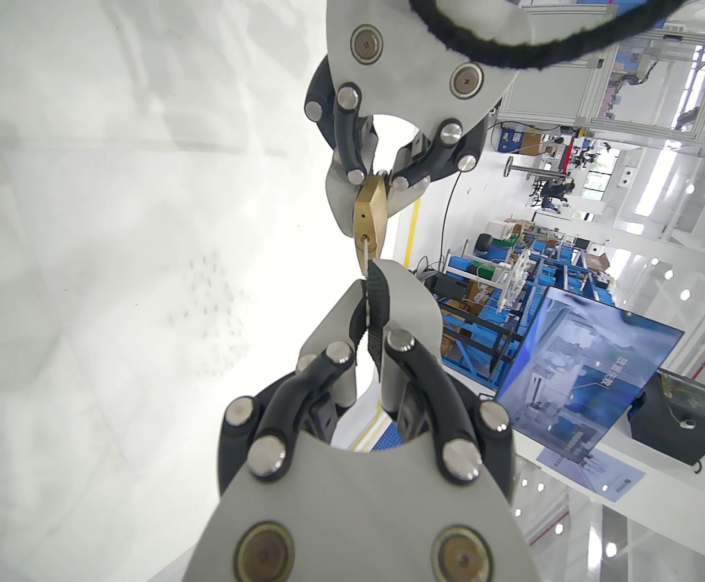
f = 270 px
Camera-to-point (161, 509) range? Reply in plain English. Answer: Its depth is about 11.7 inches.
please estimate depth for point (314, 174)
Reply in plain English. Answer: Close to 12.0 inches.
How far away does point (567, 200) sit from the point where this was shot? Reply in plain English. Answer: Close to 229.6 inches.
